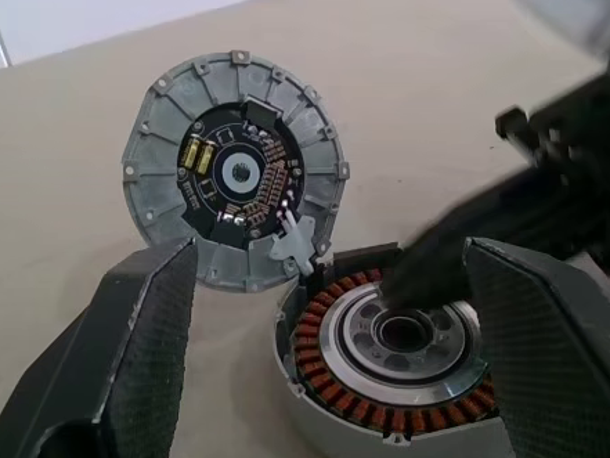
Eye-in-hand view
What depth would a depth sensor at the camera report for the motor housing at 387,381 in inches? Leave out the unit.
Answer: 6.3
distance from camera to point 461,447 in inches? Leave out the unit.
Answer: 5.9
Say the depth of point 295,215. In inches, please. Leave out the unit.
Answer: 7.4
